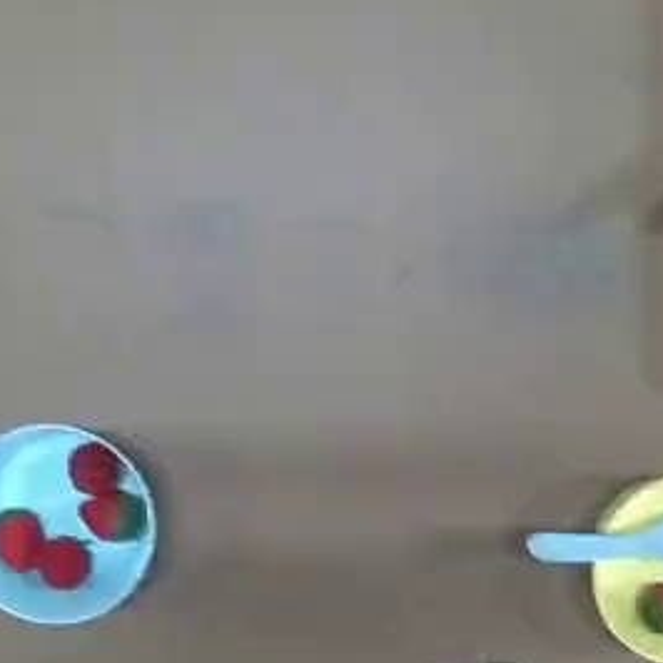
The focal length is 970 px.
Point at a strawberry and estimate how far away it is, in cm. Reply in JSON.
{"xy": [113, 517], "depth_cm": 57.5}
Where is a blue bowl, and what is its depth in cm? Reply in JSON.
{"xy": [18, 472], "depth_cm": 58.9}
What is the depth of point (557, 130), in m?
0.586
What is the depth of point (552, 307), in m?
0.597
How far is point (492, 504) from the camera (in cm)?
61.0
